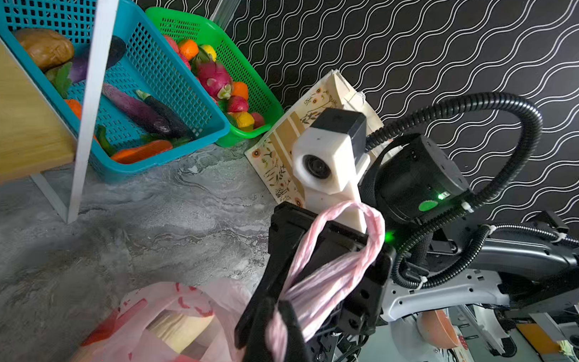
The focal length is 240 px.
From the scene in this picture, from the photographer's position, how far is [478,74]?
521 millimetres

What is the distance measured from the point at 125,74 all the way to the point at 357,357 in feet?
2.643

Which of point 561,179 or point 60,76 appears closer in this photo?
point 60,76

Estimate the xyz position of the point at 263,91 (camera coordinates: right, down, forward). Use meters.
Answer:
(-0.081, -0.256, 0.723)

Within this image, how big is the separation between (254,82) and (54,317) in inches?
25.64

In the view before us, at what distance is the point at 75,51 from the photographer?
45.2cm

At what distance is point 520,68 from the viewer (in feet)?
1.611

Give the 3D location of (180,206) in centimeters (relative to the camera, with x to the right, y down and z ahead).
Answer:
(-21.4, 4.6, 45.6)

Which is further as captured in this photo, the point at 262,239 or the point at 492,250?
the point at 262,239

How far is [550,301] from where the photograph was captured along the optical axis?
344mm

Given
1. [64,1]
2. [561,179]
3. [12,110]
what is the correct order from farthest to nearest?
[561,179] → [64,1] → [12,110]

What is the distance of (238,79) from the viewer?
29.13 inches

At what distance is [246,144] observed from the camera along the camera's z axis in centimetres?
68.6

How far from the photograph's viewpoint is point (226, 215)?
51.9cm

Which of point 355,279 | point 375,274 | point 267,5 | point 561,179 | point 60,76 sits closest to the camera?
point 355,279

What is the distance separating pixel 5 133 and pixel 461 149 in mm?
764

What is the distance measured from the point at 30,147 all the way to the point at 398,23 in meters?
0.670

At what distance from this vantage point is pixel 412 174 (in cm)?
20.7

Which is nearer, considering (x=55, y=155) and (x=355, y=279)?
(x=355, y=279)

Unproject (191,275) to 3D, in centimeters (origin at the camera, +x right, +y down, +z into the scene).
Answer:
(-17.2, 15.2, 40.7)

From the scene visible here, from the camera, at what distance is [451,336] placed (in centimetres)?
75.9

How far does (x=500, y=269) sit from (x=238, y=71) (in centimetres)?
73.3

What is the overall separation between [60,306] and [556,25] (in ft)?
2.907
